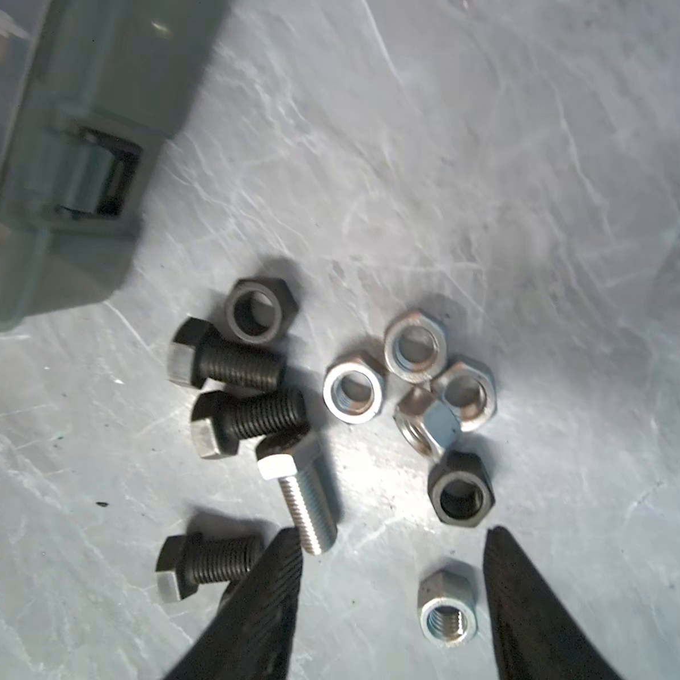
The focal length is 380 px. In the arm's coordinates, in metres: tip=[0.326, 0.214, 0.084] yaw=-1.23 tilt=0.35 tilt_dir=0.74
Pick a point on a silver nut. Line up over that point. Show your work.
Silver nut: pixel (417, 350)
Where the gripper would land: (408, 447)
Error right in the picture ≈ 0.003 m
Error up in the picture ≈ 0.035 m
Picture right, in the arm's axes = (cos(yaw), sin(yaw)) = (cos(-1.23), sin(-1.23)) = (0.334, -0.942)
Picture up, in the arm's axes = (-sin(yaw), cos(yaw)) = (0.942, 0.334)
Move = error right · picture right + error up · picture up = 0.003 · (0.334, -0.942) + 0.035 · (0.942, 0.334) = (0.034, 0.009) m
Target = tip + move = (0.326, 0.214) + (0.034, 0.009) = (0.360, 0.223) m
Distance to move = √(0.034² + 0.009²) = 0.035 m
Already lined up (within 0.02 m)? 0.035 ≥ 0.02, so no
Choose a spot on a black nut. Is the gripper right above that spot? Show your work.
Black nut: pixel (459, 487)
Where the gripper would land: (408, 447)
Error right in the picture ≈ 0.020 m
Error up in the picture ≈ -0.017 m
Picture right, in the arm's axes = (cos(yaw), sin(yaw)) = (cos(-1.23), sin(-1.23)) = (0.334, -0.942)
Picture up, in the arm's axes = (-sin(yaw), cos(yaw)) = (0.942, 0.334)
Move = error right · picture right + error up · picture up = 0.020 · (0.334, -0.942) + (-0.017) · (0.942, 0.334) = (-0.009, -0.025) m
Target = tip + move = (0.326, 0.214) + (-0.009, -0.025) = (0.317, 0.189) m
Distance to move = √((-0.009)² + (-0.025)²) = 0.027 m
Lined up (within 0.02 m)? 0.027 ≥ 0.02, so no
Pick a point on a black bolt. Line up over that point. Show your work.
Black bolt: pixel (202, 357)
Where the gripper would land: (408, 447)
Error right in the picture ≈ -0.077 m
Error up in the picture ≈ 0.034 m
Picture right, in the arm's axes = (cos(yaw), sin(yaw)) = (cos(-1.23), sin(-1.23)) = (0.334, -0.942)
Picture up, in the arm's axes = (-sin(yaw), cos(yaw)) = (0.942, 0.334)
Move = error right · picture right + error up · picture up = -0.077 · (0.334, -0.942) + 0.034 · (0.942, 0.334) = (0.006, 0.084) m
Target = tip + move = (0.326, 0.214) + (0.006, 0.084) = (0.332, 0.298) m
Distance to move = √(0.006² + 0.084²) = 0.084 m
Already lined up (within 0.02 m)? 0.084 ≥ 0.02, so no
